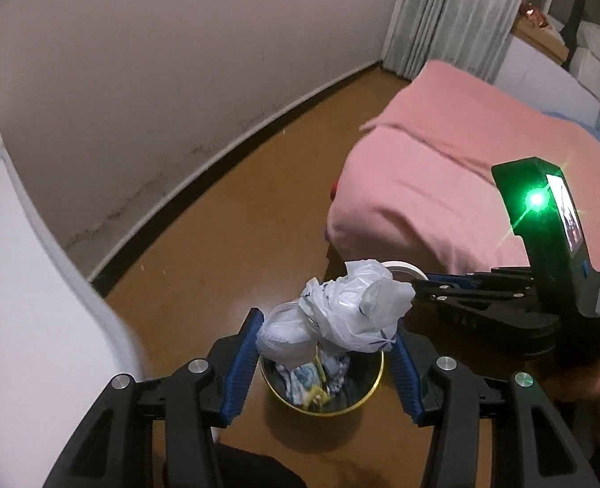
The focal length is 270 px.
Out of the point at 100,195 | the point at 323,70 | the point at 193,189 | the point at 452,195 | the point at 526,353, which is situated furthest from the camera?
the point at 323,70

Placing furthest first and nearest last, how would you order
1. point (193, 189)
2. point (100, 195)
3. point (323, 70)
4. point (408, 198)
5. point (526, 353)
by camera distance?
point (323, 70)
point (193, 189)
point (100, 195)
point (408, 198)
point (526, 353)

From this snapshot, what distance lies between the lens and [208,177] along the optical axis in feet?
3.23

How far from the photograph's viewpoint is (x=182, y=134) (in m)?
0.76

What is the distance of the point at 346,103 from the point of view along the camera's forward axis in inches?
64.08

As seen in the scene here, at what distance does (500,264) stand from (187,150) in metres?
0.92

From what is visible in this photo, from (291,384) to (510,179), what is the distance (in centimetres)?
63.0

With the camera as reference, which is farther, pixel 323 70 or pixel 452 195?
pixel 323 70

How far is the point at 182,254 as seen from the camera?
0.84 m

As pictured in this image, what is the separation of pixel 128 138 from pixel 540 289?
80.2cm

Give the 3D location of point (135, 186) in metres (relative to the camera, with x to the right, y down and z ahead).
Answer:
(-0.483, -0.167, 0.682)

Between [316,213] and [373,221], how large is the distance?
0.59 meters

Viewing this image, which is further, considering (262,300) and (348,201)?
(262,300)

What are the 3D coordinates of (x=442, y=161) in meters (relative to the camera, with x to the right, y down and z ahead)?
(0.361, -0.211, 0.607)

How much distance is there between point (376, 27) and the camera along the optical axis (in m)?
1.61

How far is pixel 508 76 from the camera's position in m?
1.50

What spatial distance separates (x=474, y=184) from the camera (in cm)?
57.8

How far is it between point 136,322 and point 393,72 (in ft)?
9.29

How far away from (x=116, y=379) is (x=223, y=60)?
92.9 centimetres

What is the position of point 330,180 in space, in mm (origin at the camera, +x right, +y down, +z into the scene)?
(126, -267, 1133)

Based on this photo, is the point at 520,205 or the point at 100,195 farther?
the point at 100,195

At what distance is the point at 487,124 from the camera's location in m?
0.85

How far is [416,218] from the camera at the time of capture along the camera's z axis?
415 millimetres
